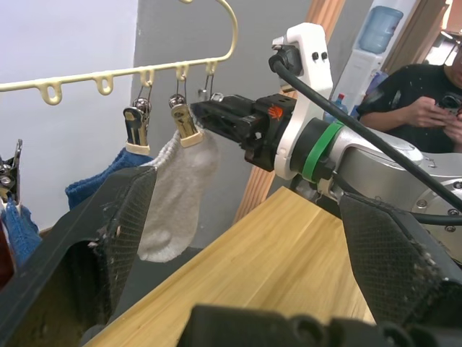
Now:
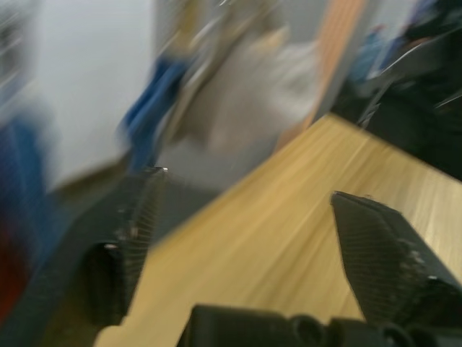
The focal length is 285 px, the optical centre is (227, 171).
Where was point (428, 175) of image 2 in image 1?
hidden
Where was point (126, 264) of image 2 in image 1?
on the gripper
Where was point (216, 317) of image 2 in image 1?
on the gripper
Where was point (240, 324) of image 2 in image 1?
on the gripper
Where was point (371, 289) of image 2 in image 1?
on the gripper
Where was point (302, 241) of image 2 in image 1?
[260, 300]
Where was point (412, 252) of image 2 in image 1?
on the gripper
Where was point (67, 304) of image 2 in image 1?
on the gripper
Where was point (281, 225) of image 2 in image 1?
[243, 283]
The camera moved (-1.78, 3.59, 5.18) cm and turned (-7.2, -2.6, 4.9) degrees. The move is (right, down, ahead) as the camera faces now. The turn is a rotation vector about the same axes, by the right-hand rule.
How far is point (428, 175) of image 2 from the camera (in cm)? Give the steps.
In image 1: hidden, so can't triangulate
Depth ~ 44.5 cm
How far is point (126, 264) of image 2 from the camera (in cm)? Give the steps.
In image 1: it moves with the camera, so can't triangulate
Depth ~ 6.4 cm
